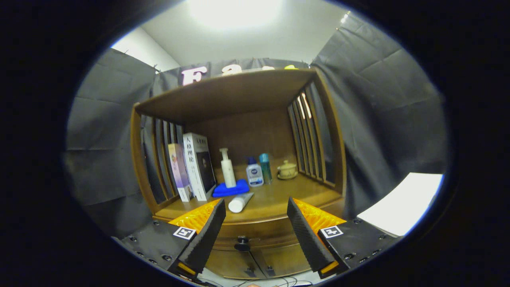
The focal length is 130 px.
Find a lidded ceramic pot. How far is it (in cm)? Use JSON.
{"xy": [287, 170], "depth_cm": 50.6}
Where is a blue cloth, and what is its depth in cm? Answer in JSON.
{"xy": [226, 191], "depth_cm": 43.1}
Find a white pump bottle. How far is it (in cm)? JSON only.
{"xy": [228, 169], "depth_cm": 49.3}
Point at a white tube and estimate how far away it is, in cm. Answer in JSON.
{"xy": [240, 203], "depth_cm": 30.0}
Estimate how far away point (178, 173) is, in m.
0.373
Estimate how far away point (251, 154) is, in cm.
60.2
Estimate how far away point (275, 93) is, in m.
0.408
